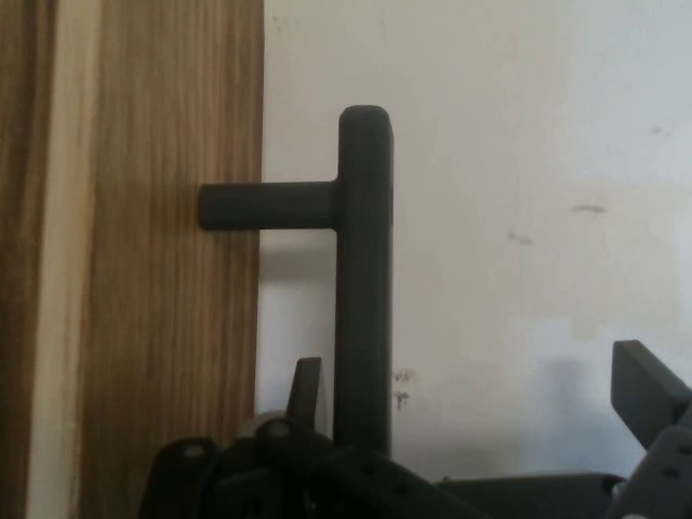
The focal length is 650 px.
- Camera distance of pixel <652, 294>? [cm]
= 21.9
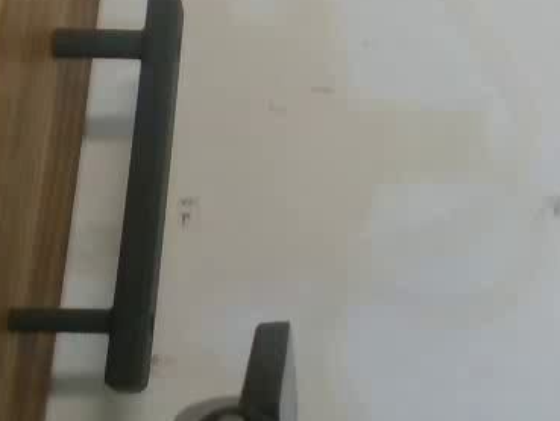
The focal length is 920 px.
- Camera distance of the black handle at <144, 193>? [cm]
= 39.4
